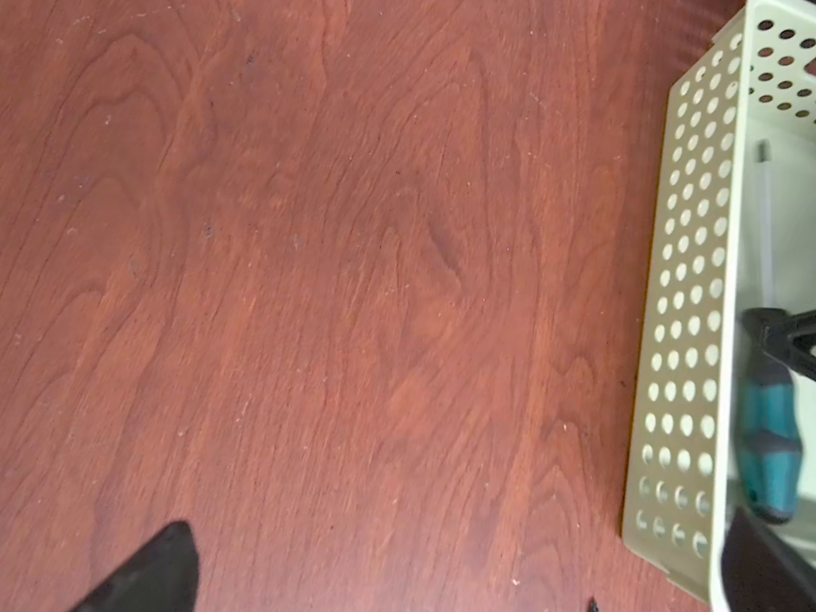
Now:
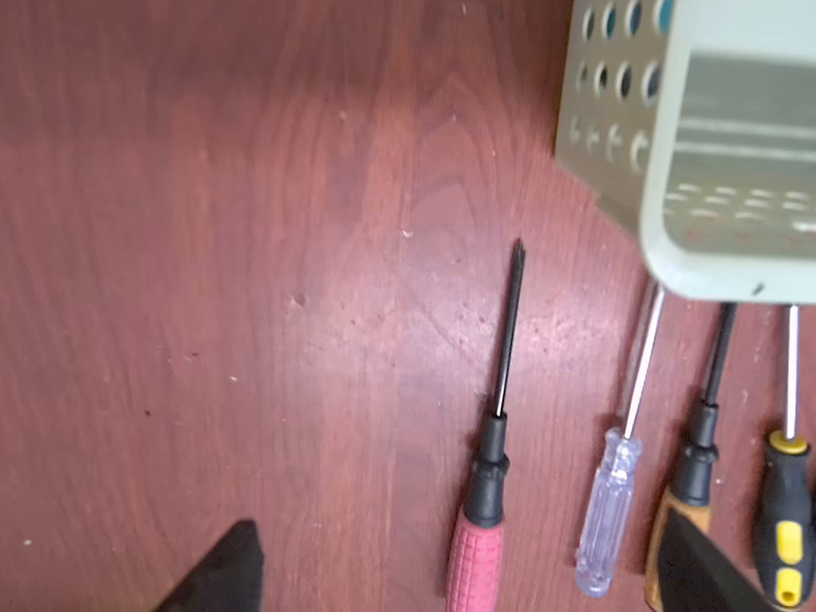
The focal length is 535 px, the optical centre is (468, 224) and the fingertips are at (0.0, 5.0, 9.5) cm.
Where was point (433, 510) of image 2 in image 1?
out of view
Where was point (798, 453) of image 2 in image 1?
out of view
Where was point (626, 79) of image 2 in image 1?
[682, 496]
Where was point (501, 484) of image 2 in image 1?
out of view
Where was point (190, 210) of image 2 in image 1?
[376, 542]
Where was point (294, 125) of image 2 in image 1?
[455, 488]
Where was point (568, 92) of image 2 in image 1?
[632, 491]
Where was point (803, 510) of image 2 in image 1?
out of view
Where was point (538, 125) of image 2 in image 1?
[607, 509]
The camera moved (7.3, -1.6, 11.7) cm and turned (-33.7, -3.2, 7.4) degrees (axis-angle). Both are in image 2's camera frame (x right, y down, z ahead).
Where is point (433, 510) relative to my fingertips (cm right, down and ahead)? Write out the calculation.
In image 1: out of view, so can't triangulate
Estimated depth ≈ 22.9 cm
Right of the camera ≈ -1.5 cm
Down from the camera ≈ 11.5 cm
Offset = (right, down, depth) - fingertips = (-1.5, 11.5, 22.9) - (0.0, 5.0, 9.5) = (-1.5, 6.5, 13.4) cm
Between the fingers? no
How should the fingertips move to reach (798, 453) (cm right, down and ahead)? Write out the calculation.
In image 1: out of view, so can't triangulate
Estimated depth ≈ 23.9 cm
Right of the camera ≈ 14.8 cm
Down from the camera ≈ 9.6 cm
Offset = (right, down, depth) - fingertips = (14.8, 9.6, 23.9) - (0.0, 5.0, 9.5) = (14.8, 4.6, 14.4) cm
Between the fingers? no
